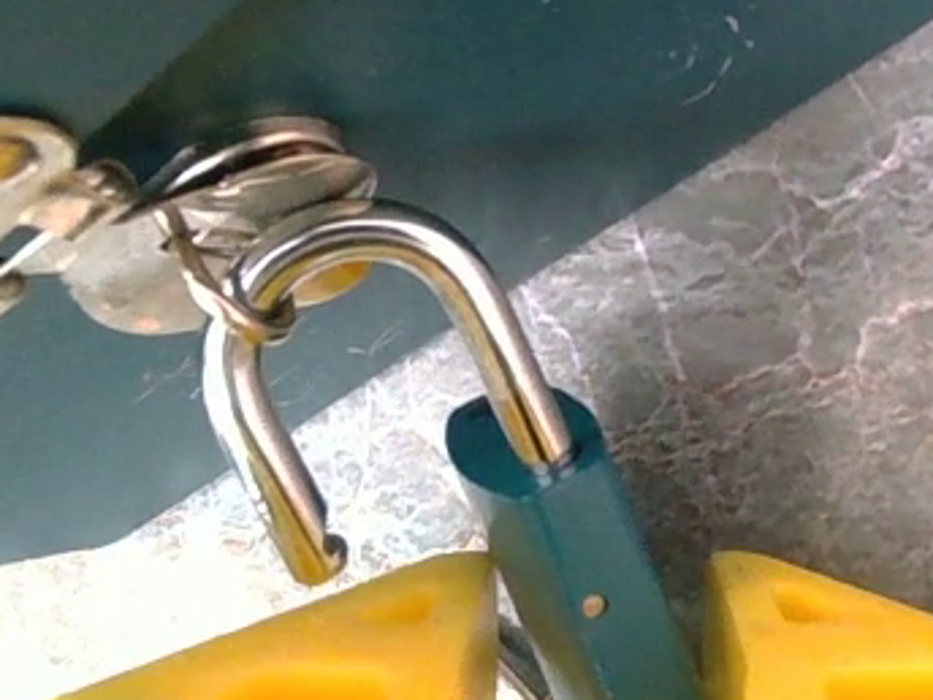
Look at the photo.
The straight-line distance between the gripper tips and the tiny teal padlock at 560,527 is 0.019 metres.
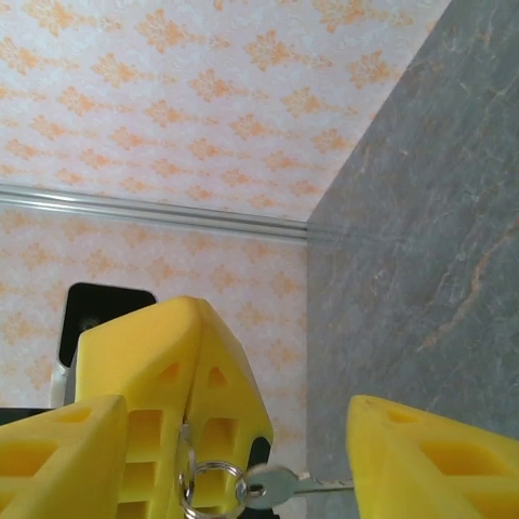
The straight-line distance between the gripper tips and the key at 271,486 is 0.033 metres.
